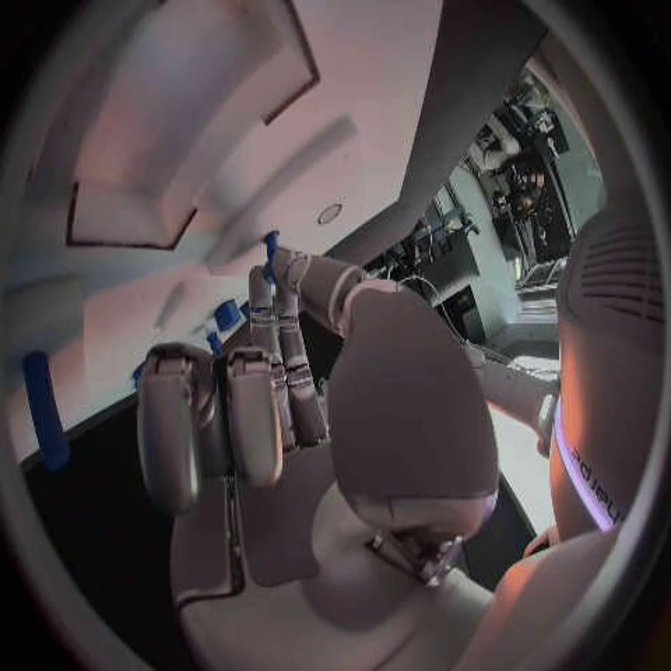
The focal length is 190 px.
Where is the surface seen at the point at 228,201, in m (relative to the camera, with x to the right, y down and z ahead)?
(-0.048, -0.050, 0.072)

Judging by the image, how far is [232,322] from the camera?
0.16 m

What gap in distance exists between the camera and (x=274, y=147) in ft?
0.20

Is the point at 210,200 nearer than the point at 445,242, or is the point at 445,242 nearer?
the point at 210,200

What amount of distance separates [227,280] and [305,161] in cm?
9.4

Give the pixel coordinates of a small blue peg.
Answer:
(269, 248)

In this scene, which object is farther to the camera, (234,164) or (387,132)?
(387,132)

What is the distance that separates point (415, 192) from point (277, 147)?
23.8 centimetres

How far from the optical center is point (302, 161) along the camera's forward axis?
7.8cm

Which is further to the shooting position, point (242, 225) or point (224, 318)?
point (224, 318)

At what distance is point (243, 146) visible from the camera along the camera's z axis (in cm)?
5.3

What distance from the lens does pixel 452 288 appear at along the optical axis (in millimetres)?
1283

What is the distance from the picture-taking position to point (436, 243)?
50.33 inches

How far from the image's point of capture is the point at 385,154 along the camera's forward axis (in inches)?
4.30

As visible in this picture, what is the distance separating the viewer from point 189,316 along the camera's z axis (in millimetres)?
139

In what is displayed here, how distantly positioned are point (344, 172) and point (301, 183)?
3.5 cm

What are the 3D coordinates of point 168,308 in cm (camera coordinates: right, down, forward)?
(-11.7, -1.5, 10.5)

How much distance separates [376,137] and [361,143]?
1.2 cm
